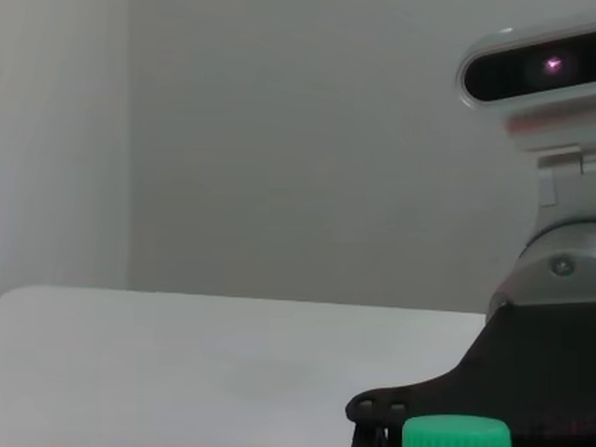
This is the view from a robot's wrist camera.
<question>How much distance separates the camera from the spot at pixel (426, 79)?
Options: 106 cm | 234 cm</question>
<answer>106 cm</answer>
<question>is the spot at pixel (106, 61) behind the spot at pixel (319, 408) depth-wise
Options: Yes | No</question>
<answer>Yes</answer>
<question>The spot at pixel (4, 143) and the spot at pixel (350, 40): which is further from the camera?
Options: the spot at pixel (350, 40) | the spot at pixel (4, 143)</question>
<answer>the spot at pixel (350, 40)</answer>
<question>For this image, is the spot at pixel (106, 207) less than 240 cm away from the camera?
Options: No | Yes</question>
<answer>Yes</answer>
